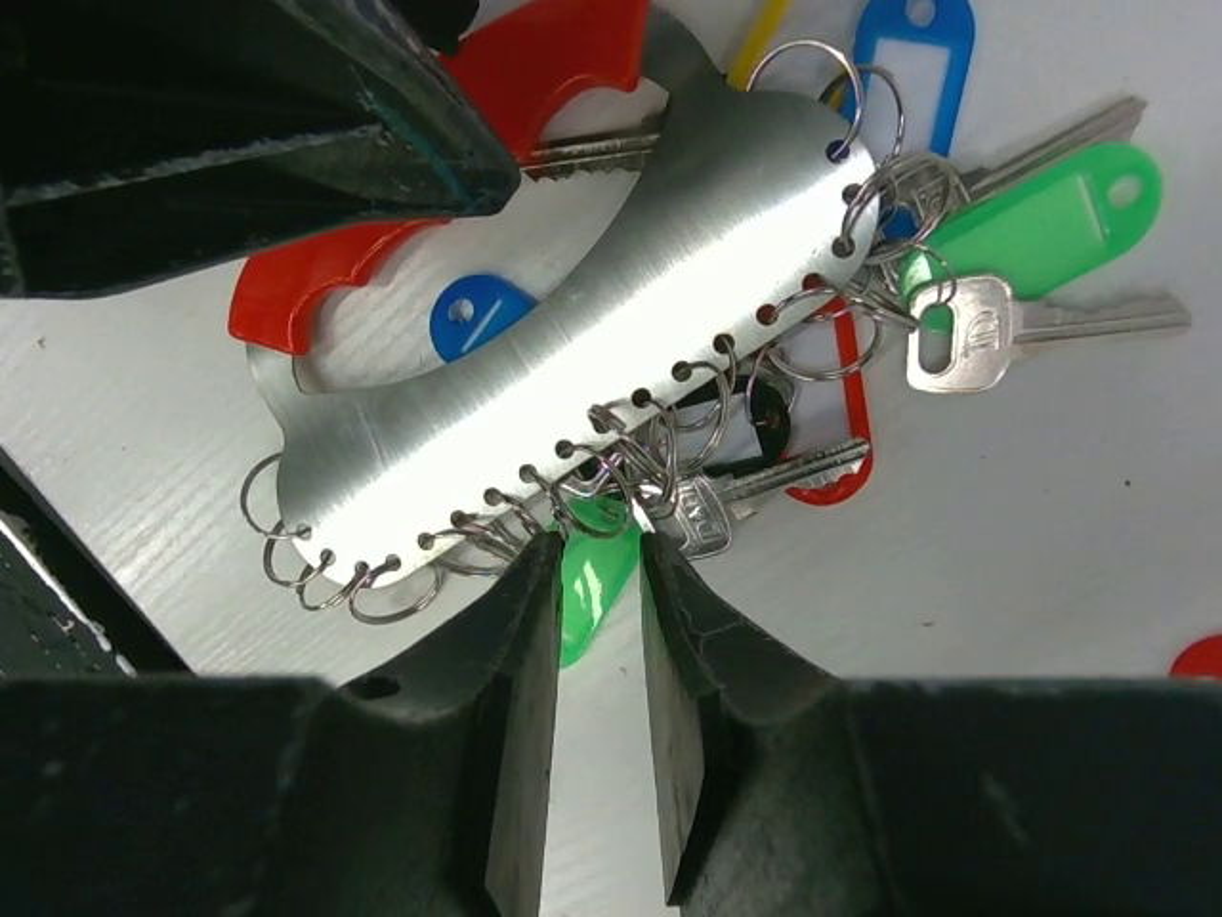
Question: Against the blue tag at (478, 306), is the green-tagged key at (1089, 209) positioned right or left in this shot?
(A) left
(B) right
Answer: B

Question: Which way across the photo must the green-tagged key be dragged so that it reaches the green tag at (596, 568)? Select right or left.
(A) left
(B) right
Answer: A

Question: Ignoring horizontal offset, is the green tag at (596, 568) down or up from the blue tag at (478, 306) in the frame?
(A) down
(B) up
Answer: A

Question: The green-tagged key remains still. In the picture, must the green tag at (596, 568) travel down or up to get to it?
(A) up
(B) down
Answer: A

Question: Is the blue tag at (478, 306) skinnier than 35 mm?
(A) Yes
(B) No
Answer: A

